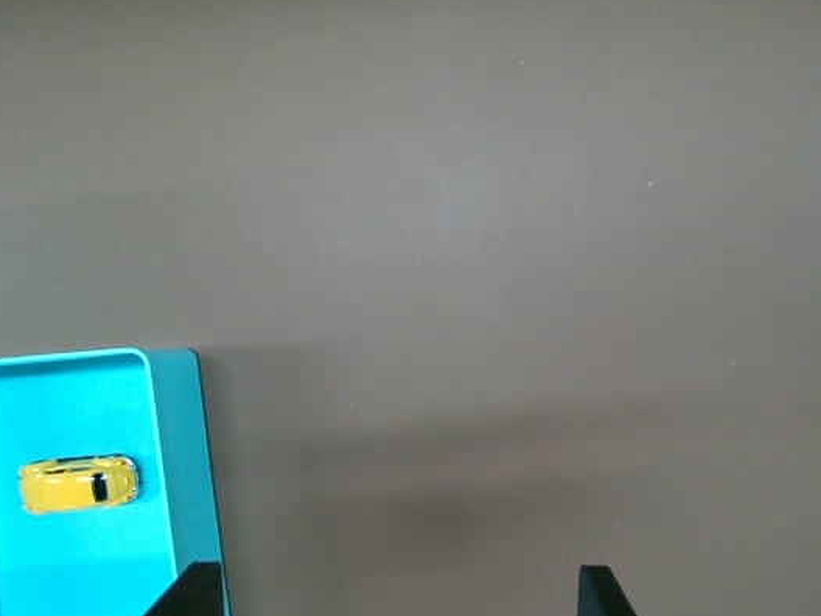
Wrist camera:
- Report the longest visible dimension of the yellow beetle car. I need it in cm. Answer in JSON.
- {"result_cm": 10.6}
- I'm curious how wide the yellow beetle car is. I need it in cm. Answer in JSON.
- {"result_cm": 4.6}
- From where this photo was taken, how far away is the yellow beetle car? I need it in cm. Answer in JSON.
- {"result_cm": 53.4}
